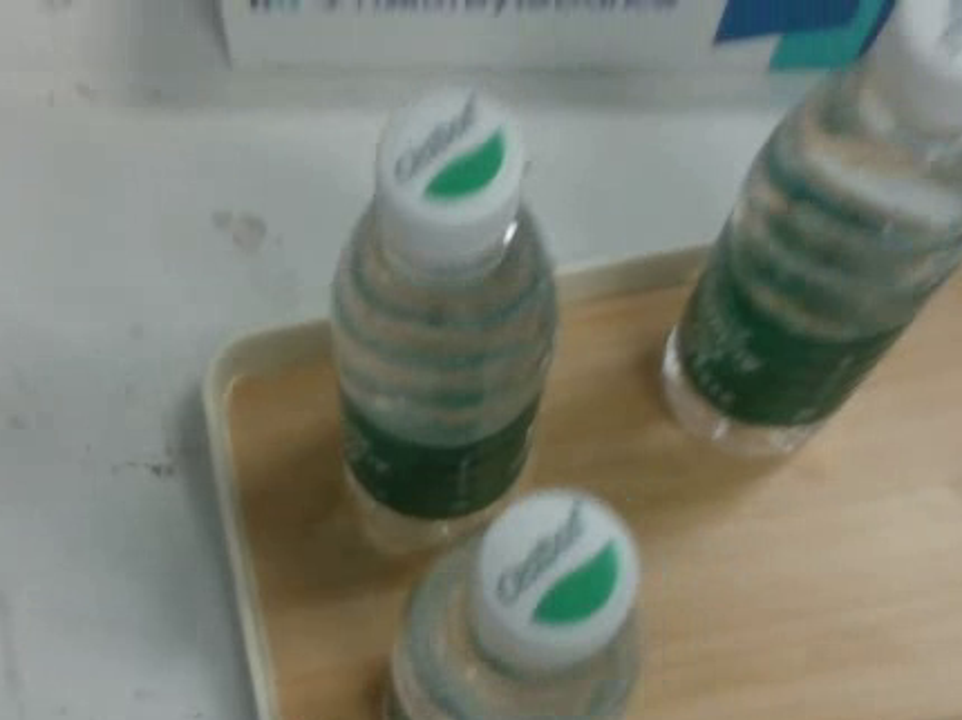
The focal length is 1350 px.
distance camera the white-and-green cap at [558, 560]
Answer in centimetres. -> Roughly 27.8 cm
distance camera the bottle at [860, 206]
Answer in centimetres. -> Roughly 33.0 cm
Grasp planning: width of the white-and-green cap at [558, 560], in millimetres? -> Roughly 35 mm
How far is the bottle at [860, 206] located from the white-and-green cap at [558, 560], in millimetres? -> Roughly 127 mm
